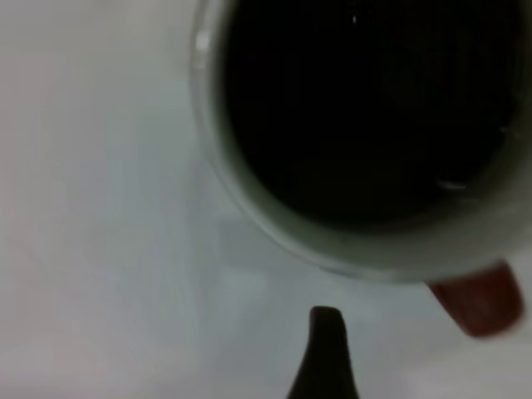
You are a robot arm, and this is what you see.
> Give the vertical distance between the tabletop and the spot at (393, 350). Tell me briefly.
Its height is 0.0 cm.
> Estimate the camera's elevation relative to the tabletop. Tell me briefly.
It's 20.2 cm up.
